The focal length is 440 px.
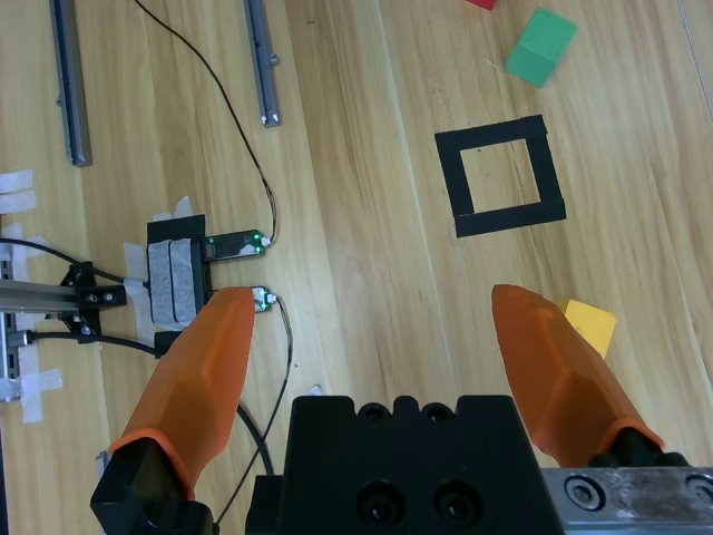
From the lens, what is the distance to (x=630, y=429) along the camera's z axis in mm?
89

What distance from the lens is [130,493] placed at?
0.242 feet

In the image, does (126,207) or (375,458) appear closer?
(375,458)

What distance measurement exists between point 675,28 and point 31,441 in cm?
71.5

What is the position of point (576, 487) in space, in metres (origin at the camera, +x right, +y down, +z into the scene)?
(0.038, 0.037, 0.075)

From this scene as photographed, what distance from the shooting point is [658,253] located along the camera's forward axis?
15.38 inches

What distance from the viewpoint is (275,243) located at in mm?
405

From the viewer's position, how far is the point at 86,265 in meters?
0.400

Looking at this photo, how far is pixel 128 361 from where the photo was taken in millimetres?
398

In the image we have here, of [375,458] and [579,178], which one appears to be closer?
[375,458]

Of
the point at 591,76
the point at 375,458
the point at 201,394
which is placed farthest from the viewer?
the point at 591,76

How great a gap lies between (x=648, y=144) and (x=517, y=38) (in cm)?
15.9

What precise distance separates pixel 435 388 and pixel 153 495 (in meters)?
0.330

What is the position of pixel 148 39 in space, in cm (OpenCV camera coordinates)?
(-20.7, -23.7, 43.1)

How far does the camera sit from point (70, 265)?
1.318 feet

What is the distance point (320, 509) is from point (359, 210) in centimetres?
35.5

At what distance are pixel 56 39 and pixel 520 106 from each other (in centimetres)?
45.1

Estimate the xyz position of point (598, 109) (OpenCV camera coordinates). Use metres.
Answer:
(0.228, -0.157, 0.407)

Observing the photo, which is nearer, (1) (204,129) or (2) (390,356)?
(2) (390,356)

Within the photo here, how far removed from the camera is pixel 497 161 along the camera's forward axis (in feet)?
1.331

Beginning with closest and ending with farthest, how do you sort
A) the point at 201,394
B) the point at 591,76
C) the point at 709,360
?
the point at 201,394 → the point at 709,360 → the point at 591,76

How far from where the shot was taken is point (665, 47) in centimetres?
41.1

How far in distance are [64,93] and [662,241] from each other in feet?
1.884
